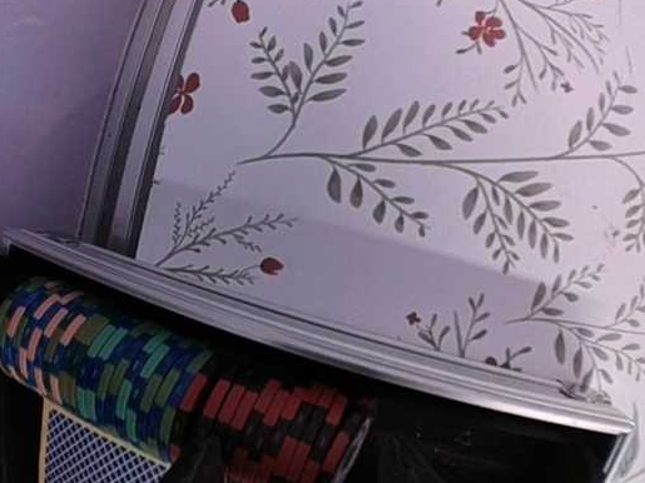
### What's the depth of the spot at pixel [160, 253] in this frame? Measure in meters. Leave out the unit.
0.141

### Which is closer to where the photo was taken from, the spot at pixel [158, 86] or the spot at pixel [158, 285]?
spot at pixel [158, 285]

### Can you see whether the spot at pixel [595, 371] or the spot at pixel [80, 190] is farther from the camera?
spot at pixel [80, 190]

### I'm wondering how far the spot at pixel [160, 253] is from the spot at pixel [158, 86]. Measure in meters. Leave out the unit.
0.065

### How far off is the spot at pixel [221, 308] from whoever took this picture? Measure in meters. Leave out the unit.
0.108

